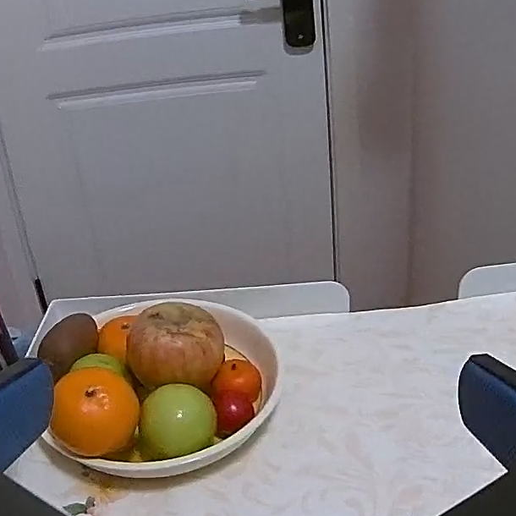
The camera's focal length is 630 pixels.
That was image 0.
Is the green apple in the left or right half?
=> left
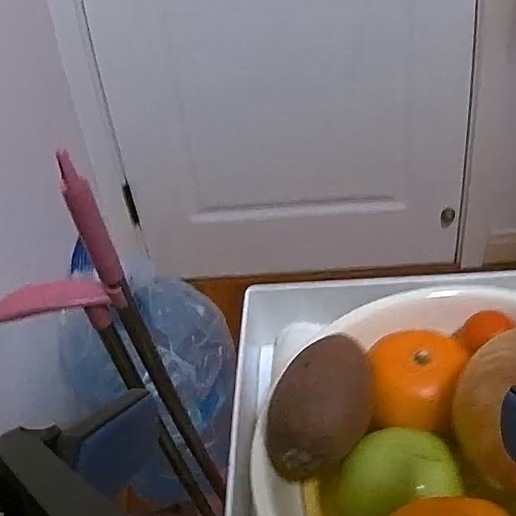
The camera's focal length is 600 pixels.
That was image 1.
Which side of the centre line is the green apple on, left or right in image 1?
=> right
